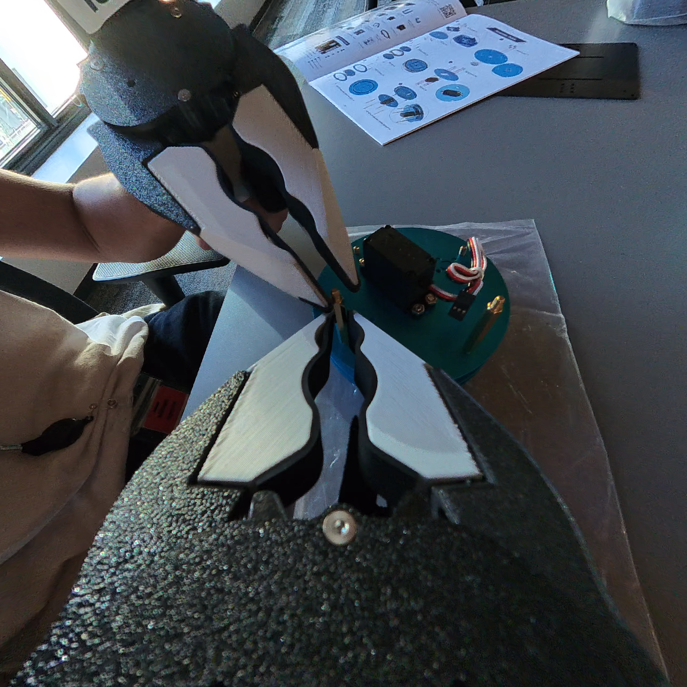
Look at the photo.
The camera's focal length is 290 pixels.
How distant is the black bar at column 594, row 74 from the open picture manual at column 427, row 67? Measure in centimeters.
roughly 19.9 centimeters
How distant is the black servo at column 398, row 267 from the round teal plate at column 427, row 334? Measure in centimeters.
roughly 4.3 centimeters
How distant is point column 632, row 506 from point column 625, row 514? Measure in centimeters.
roughly 0.6 centimeters
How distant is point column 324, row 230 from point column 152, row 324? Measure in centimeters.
roughly 44.8 centimeters
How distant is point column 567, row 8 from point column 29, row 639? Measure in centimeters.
roughly 98.8 centimeters
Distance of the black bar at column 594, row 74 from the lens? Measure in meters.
0.338 meters.
